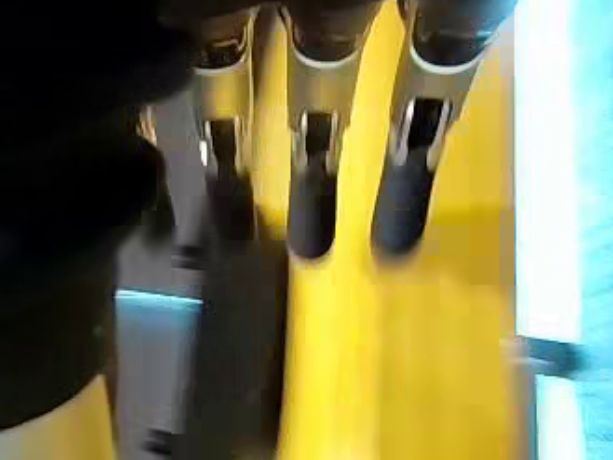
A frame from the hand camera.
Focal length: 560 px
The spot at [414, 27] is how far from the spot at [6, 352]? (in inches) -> Estimated: 4.8 in.
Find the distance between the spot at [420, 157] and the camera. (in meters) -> It's about 0.127 m away.
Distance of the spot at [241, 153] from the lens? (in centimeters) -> I'd say 13.3 cm.
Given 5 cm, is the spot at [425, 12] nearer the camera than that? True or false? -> false
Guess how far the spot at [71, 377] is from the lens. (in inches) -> 6.3 in, roughly.
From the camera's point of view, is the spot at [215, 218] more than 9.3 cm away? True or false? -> true
